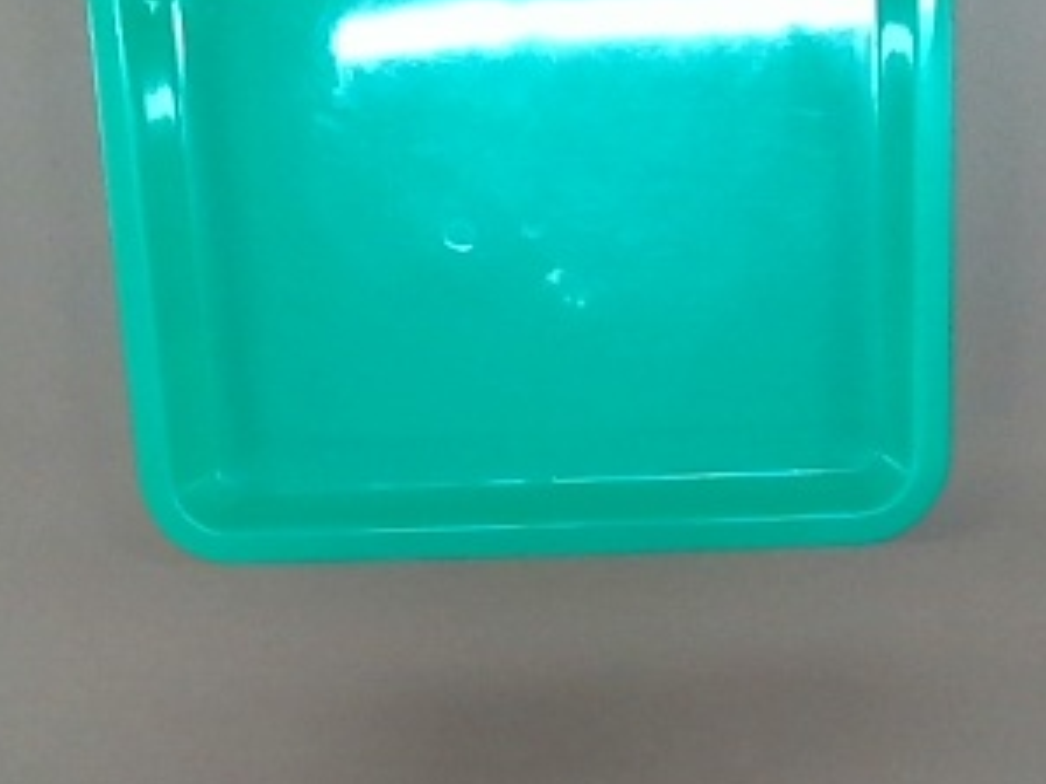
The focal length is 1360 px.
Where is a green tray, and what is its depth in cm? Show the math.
Position in the image: (523, 208)
Opposite edges: (113, 236), (951, 196)
Size in pixels = sqrt((951 - 113)^2 + (236 - 196)^2) = 839 px
Real size: about 33.3 cm
Distance = focal length * real size / size in pixels = 1360 * 33.3 / 839 = 54.0 cm
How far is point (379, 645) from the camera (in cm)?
60.0
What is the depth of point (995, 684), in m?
0.592
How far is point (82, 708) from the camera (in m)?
0.613
